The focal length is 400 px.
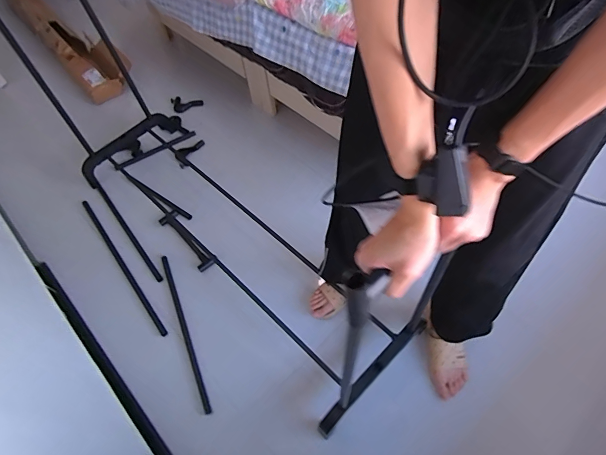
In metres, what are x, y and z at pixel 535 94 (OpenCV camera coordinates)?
(0.239, -0.137, 0.407)

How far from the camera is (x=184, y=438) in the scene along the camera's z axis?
3.697 ft

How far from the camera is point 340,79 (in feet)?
4.079

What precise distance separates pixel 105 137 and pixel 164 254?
0.960m

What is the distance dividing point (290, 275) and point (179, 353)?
45.1cm

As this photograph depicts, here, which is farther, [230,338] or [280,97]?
[280,97]

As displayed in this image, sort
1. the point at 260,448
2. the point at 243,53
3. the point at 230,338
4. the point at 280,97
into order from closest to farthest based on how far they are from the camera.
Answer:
the point at 260,448
the point at 230,338
the point at 243,53
the point at 280,97

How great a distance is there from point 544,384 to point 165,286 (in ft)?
5.087

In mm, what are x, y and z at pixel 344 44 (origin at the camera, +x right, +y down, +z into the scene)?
(125, -554, 1204)

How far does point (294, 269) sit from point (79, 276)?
30.81 inches

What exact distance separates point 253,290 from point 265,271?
0.087 m

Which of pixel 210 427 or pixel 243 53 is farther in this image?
pixel 243 53

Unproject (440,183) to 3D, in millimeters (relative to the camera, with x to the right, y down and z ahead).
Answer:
(134, -43, 387)

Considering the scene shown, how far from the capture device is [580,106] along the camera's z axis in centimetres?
37.1

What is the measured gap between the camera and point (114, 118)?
6.768ft

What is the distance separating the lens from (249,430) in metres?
1.138

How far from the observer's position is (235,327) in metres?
1.331

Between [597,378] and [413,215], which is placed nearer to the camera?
[413,215]

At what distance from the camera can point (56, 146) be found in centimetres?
171.6

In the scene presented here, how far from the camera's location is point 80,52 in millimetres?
1974

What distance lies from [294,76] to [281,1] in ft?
0.767

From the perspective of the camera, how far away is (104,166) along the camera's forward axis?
163.0 centimetres

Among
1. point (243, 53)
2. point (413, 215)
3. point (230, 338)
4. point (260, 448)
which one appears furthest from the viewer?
point (243, 53)
